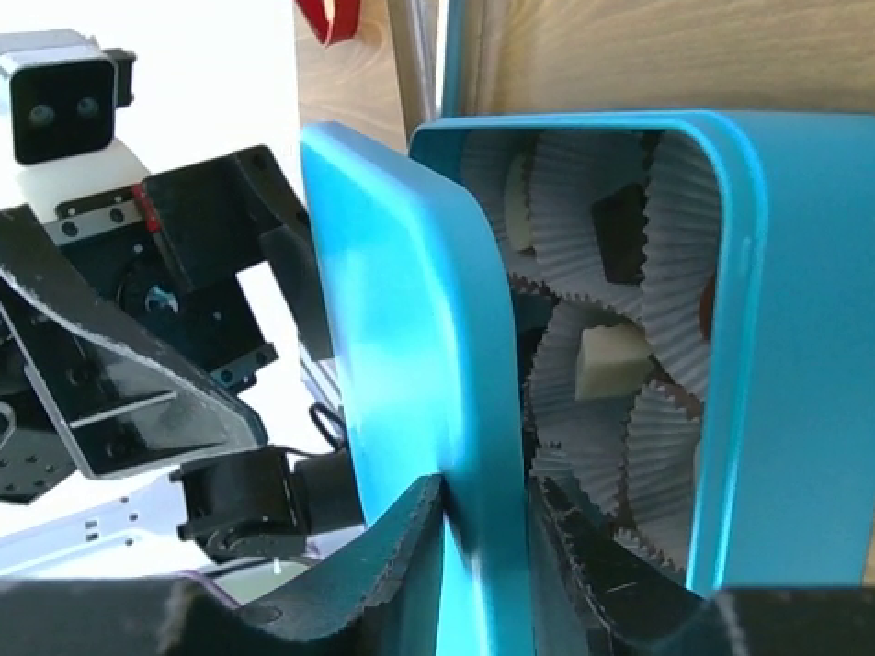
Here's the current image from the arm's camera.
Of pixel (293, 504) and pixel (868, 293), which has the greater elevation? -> It's pixel (293, 504).
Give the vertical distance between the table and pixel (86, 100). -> Its height is 171 mm.
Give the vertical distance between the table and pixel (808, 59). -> Its height is 0 mm.
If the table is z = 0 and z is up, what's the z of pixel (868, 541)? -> It's 0 mm up.
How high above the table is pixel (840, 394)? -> It's 25 mm up.
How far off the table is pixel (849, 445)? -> Its height is 18 mm.
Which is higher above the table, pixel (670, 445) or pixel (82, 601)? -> Pixel (82, 601) is higher.
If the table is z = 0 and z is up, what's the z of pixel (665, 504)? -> Its height is 25 mm.
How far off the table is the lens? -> It's 157 mm up.
